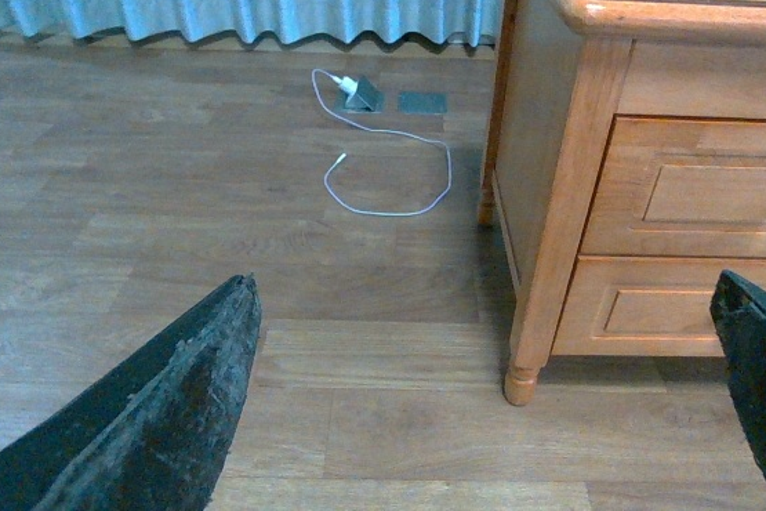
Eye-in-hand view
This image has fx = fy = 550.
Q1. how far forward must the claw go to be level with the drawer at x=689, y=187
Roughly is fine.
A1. Close to 0.34 m.

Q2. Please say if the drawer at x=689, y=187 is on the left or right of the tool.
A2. Right for the drawer at x=689, y=187.

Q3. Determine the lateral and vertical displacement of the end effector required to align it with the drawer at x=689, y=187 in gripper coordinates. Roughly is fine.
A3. Shift 0.23 m to the right and 0.17 m down.

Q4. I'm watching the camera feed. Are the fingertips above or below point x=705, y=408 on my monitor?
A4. The fingertips appear above point x=705, y=408 in the image.

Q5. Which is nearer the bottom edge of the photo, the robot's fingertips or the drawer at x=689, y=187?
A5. The robot's fingertips are closer to the bottom edge than the drawer at x=689, y=187.

